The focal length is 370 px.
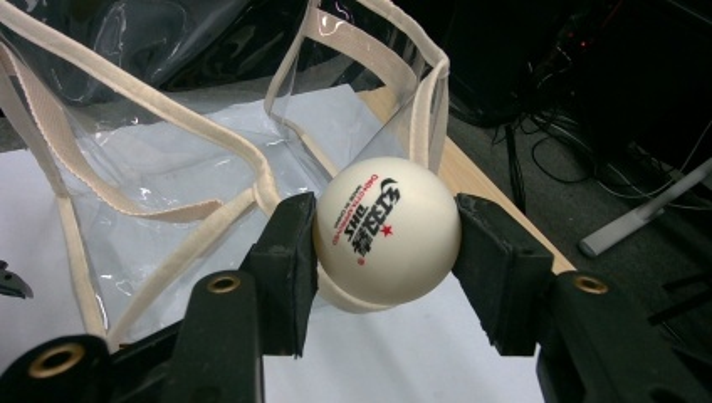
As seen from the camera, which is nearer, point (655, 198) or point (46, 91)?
point (46, 91)

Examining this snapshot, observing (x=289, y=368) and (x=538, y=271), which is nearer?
(x=538, y=271)

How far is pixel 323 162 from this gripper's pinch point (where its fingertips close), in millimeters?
309

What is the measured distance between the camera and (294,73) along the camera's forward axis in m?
0.352

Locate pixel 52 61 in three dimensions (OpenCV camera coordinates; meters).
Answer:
(-0.165, -0.077, 0.198)

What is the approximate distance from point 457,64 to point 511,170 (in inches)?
20.12

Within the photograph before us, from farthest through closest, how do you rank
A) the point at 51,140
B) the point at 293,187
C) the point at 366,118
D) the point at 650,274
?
the point at 650,274 > the point at 366,118 > the point at 293,187 > the point at 51,140

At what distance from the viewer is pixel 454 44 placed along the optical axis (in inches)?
60.21

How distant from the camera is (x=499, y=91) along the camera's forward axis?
59.33 inches

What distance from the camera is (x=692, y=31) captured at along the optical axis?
1104 mm

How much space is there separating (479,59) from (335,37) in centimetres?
135.2

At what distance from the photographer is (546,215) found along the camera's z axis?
1.339m

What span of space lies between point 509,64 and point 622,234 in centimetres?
75.6

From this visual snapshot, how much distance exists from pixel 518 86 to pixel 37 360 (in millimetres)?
1734

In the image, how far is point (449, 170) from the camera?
18.89 inches

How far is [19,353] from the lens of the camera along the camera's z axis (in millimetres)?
253

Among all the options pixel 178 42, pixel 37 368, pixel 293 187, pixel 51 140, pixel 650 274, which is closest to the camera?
pixel 37 368

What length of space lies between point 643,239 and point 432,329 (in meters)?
1.443

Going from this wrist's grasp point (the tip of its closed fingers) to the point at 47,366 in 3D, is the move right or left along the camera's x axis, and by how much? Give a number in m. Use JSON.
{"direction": "left", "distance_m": 0.052}

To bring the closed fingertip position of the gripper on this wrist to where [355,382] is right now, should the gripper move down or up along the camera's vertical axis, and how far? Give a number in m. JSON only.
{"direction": "down", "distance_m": 0.133}

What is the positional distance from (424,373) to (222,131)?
24.1 cm

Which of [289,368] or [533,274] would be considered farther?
[289,368]

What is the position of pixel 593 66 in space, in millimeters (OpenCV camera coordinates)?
(996, -564, 1514)

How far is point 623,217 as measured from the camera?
1361mm

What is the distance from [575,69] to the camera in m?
1.622

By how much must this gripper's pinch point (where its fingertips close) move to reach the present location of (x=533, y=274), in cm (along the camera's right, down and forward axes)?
(2.5, 0.7, -4.3)

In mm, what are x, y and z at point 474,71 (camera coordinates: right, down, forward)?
(501, -546, 1533)
